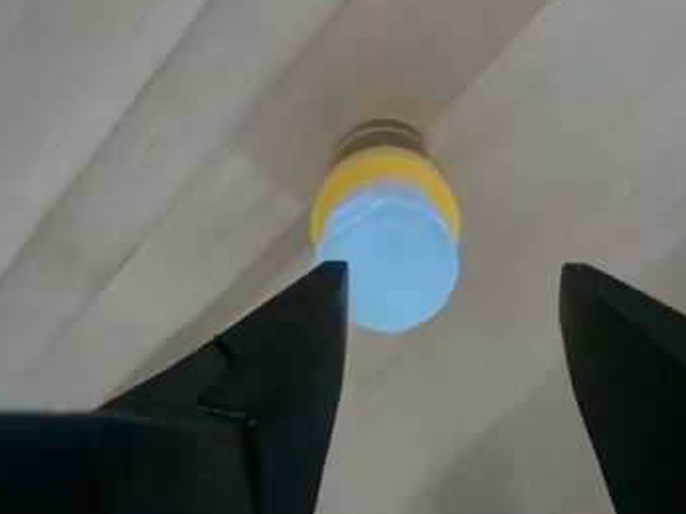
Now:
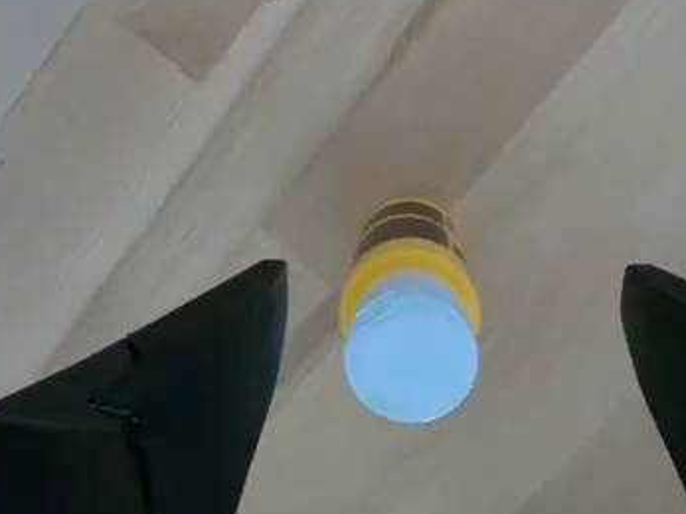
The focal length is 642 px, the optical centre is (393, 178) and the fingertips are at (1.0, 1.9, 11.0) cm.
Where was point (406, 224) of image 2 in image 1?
[381, 137]
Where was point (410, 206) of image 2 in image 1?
[385, 122]
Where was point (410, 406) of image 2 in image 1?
[386, 316]
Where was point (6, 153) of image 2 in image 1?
out of view
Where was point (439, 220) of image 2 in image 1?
[417, 135]
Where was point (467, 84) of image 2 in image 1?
out of view
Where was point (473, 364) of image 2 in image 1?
[452, 275]
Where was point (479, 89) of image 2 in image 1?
[461, 6]
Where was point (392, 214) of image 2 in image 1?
[366, 129]
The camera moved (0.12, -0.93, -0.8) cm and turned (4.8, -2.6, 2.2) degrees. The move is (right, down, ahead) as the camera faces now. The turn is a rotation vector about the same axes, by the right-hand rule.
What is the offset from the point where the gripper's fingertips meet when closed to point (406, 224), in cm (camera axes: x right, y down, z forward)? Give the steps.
Same point in image 1: (381, 137)
Lens distortion: small
Corrected for the turn = (381, 137) rotated by (-4.8, 2.6, -2.2) degrees = (410, 191)
Disparity in y = 191 - 224 = -33 px
Pixels from centre = 191 - 178 = 13 px
Depth = (focal length * move down - pixels from centre * move ahead) / disparity = (642 * (-0.93) - 13 * (-0.8)) / (-33) = (-597.06 - (-10.4)) / (-33) = -586.66 / (-33) = 17.8 cm
Right of the camera = (x - centre x) * depth / focal length = (406 - 393) * 17.8 / 642 = 0.4 cm
Down from the camera = (y - centre y) * depth / focal length = (224 - 178) * 17.8 / 642 = 1.3 cm
From the fingertips = (right, down, depth) - fingertips = (0.4, 1.3, 17.8) - (1.0, 1.9, 11.0) = (-0.6, -0.6, 6.8) cm
Would closing now pinch that exact spot? no
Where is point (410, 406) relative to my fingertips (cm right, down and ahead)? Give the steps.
Same point in image 1: (386, 316)
Lens distortion: small
Corrected for the turn = (386, 316) rotated by (-4.8, 2.6, -2.2) degrees = (422, 373)
Disparity in y = 373 - 406 = -33 px
Pixels from centre = 373 - 178 = 195 px
Depth = (focal length * move down - pixels from centre * move ahead) / disparity = (642 * (-0.93) - 195 * (-0.8)) / (-33) = (-597.06 - (-156)) / (-33) = -441.06 / (-33) = 13.4 cm
Right of the camera = (x - centre x) * depth / focal length = (410 - 393) * 13.4 / 642 = 0.4 cm
Down from the camera = (y - centre y) * depth / focal length = (406 - 178) * 13.4 / 642 = 4.8 cm
From the fingertips = (right, down, depth) - fingertips = (0.4, 4.8, 13.4) - (1.0, 1.9, 11.0) = (-0.6, 2.9, 2.4) cm
Would closing now pinch that exact spot? no
